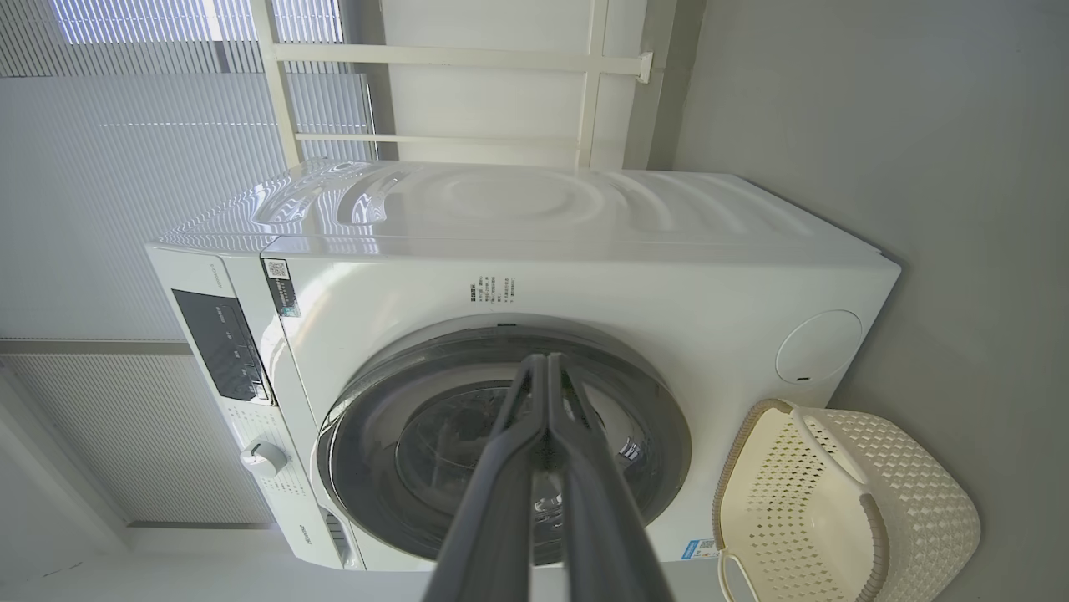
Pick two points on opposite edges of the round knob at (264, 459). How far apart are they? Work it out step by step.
Real size ≈ 5.2 cm
Endpoints: (249, 443), (278, 473)
Apparent size = √((278 - 249)² + (473 - 443)²) = 42 px
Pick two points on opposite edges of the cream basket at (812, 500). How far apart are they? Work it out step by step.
Real size ≈ 30.1 cm
Endpoints: (713, 500), (970, 500)
Apparent size = 970 - 713 = 257 px
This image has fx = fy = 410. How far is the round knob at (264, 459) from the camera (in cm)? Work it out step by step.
Distance = focal length × real size / apparent size = 410 × 5.2 / 42 = 50.8 cm
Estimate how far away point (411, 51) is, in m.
0.957
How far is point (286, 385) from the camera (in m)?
0.448
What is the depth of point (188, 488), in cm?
171.0
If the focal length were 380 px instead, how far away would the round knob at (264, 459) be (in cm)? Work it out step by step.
Distance = focal length × real size / apparent size = 380 × 5.2 / 42 = 47.0 cm
